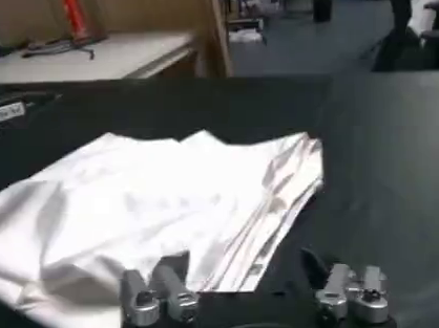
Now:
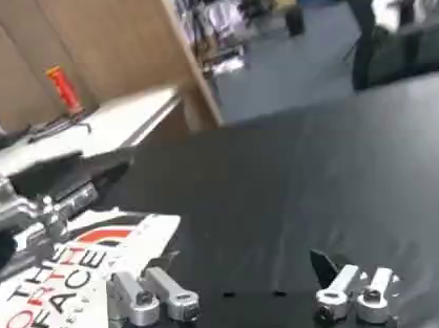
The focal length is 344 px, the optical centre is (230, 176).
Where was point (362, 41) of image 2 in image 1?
[392, 38]
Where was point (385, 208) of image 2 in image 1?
[416, 188]
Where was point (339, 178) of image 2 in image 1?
[365, 149]
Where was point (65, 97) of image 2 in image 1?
[72, 19]
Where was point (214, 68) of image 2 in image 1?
[230, 34]
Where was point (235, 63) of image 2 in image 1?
[253, 35]
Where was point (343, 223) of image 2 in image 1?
[366, 195]
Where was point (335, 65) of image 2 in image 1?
[353, 60]
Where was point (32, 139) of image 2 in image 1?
[27, 55]
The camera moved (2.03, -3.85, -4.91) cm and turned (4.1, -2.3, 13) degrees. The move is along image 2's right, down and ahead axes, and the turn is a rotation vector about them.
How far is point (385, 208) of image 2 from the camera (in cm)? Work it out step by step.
Same point in image 1: (416, 188)
Lens distortion: small
With the camera's turn undone = (416, 188) rotated by (-4.1, 2.3, -13) degrees = (435, 168)
Disparity in x = 435 − 385 = 50 px
Pixels from centre = 435 − 230 = 205 px
Depth = (focal length × move right − pixels from centre × move ahead) / disparity = (344 × 2.03 − 205 × (-4.91)) / 50 = (698.32 − (-1006.55)) / 50 = 1704.87 / 50 = 34.1 cm
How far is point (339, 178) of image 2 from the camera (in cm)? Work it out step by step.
Same point in image 1: (365, 149)
Lens distortion: small
With the camera's turn undone = (365, 149) rotated by (-4.1, 2.3, -13) degrees = (373, 142)
Disparity in y = 142 − 178 = -36 px
Pixels from centre = 142 − 176 = -34 px
Depth = (focal length × move down − pixels from centre × move ahead) / disparity = (344 × (-3.85) − (-34) × (-4.91)) / (-36) = (-1324.4 − 166.94) / (-36) = -1491.34 / (-36) = 41.4 cm
